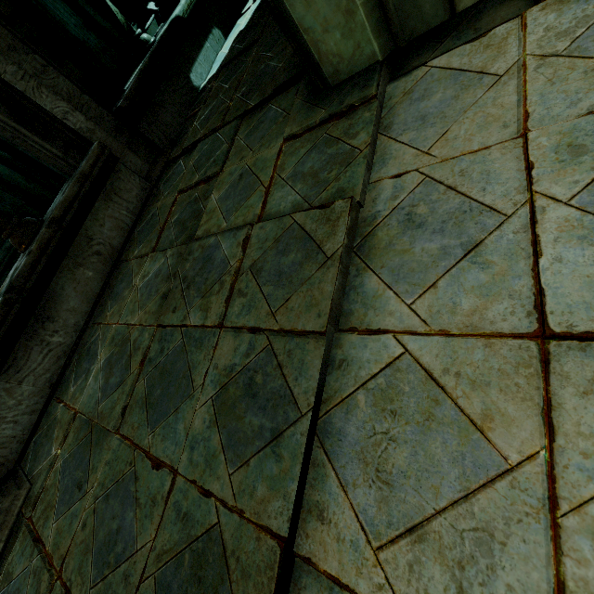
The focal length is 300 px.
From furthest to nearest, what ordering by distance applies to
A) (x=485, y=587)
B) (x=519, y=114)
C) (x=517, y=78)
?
(x=517, y=78), (x=519, y=114), (x=485, y=587)

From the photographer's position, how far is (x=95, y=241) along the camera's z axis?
3.39m

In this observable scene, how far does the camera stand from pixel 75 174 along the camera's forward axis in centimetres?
323

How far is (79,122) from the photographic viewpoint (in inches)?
134

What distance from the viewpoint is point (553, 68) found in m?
1.32

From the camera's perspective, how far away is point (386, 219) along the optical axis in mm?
1536

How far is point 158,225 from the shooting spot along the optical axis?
129 inches

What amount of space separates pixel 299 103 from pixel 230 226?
3.87 feet

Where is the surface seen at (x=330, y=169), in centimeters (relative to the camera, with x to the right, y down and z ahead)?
(22, -81, 189)

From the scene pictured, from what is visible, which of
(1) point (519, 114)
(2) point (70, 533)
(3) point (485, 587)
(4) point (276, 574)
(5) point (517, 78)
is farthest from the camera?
(2) point (70, 533)

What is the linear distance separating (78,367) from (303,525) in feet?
9.61

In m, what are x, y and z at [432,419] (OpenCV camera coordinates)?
(0.47, 0.42, 1.03)

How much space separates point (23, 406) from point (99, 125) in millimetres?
3214

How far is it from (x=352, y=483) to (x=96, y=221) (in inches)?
148

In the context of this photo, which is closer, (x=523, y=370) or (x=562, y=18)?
(x=523, y=370)

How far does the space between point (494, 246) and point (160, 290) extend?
244 cm

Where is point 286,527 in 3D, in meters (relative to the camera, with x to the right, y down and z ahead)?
(-0.04, 0.87, 1.12)

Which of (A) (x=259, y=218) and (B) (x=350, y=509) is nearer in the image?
(B) (x=350, y=509)

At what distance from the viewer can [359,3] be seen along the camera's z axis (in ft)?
5.74

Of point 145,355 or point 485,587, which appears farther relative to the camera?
point 145,355

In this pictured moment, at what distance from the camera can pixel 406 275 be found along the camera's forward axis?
1.34 metres

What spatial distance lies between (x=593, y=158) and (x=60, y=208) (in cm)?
402

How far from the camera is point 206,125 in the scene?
3564mm
